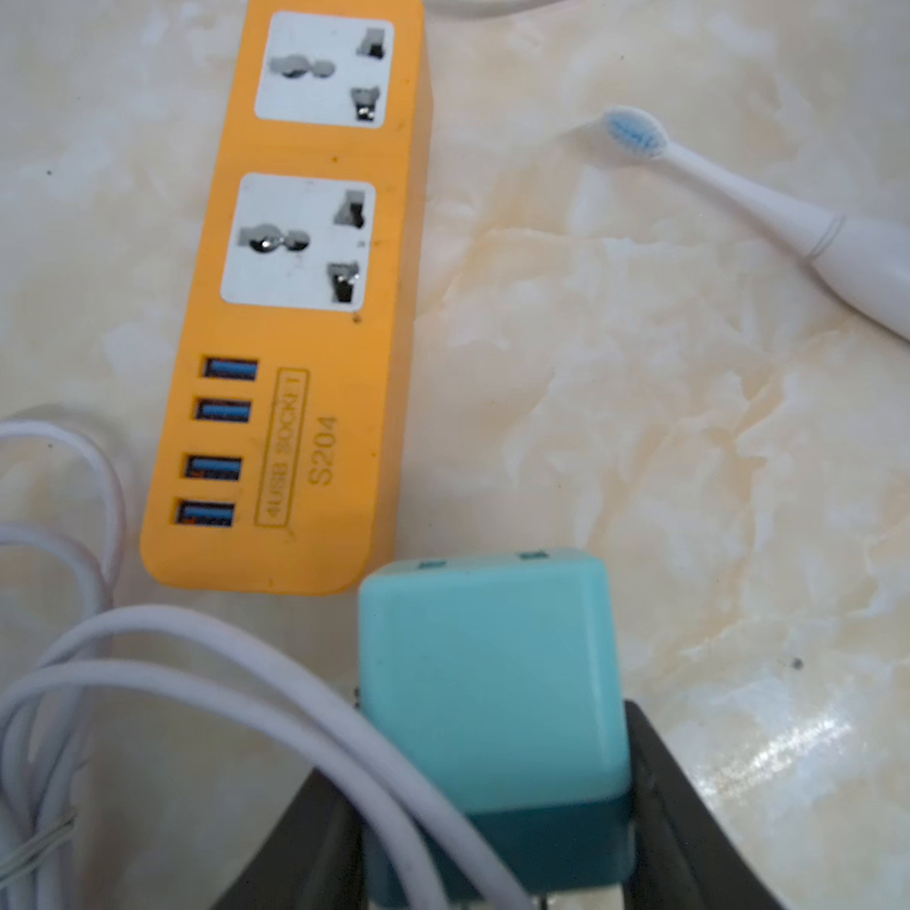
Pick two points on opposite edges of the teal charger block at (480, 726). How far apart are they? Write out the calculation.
Real span ≈ 3.2 cm
Endpoints: (385, 734), (624, 714)
Apparent span = sqrt((624 - 385)^2 + (734 - 714)^2) = 240 px
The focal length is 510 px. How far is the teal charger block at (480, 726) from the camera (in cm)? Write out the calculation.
Depth = focal length * real span / apparent span = 510 * 3.2 / 240 = 6.8 cm
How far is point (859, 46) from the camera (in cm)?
18.5
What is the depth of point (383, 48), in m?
0.132
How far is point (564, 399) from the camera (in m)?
0.149
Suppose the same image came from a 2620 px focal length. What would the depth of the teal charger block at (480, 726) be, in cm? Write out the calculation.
Depth = focal length * real span / apparent span = 2620 * 3.2 / 240 = 34.9 cm
